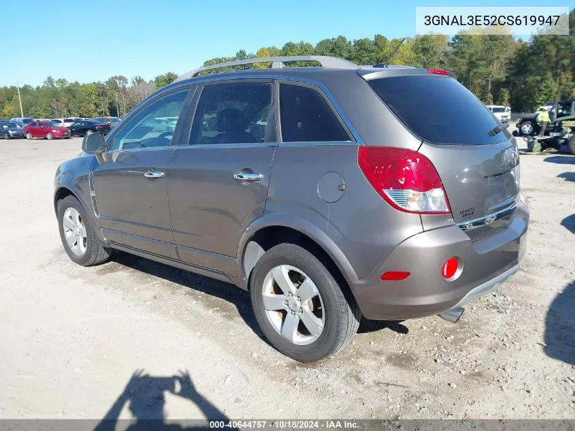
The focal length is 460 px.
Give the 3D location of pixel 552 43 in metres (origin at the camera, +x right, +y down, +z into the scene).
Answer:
(32.12, -20.89, 55.78)

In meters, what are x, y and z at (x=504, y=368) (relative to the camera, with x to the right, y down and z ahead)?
(1.38, 0.97, 2.92)

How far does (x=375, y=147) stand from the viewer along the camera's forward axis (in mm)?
2611

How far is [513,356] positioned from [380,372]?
0.91 meters

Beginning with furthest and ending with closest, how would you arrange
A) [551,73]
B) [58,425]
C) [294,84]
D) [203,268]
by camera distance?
[551,73] > [203,268] > [294,84] > [58,425]

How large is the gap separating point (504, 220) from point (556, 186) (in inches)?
274

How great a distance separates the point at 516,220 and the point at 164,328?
107 inches

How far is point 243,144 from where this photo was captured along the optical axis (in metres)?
3.28

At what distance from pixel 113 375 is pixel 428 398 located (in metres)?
1.98

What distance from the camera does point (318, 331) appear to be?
9.63 feet

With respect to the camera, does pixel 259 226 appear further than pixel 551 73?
No

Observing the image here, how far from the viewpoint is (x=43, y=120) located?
3475cm

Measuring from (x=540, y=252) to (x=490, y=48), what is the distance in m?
63.0

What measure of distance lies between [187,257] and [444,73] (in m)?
2.41

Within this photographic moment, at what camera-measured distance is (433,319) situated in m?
3.64

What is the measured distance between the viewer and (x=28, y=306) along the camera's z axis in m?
4.11

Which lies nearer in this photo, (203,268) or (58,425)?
(58,425)

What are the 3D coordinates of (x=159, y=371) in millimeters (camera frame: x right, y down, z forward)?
(-842, 1026, 3027)

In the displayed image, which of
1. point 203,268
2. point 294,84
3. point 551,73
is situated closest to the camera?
point 294,84

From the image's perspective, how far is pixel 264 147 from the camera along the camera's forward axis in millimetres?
3131

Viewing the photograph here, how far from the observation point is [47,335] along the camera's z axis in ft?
11.7

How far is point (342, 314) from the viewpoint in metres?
2.80
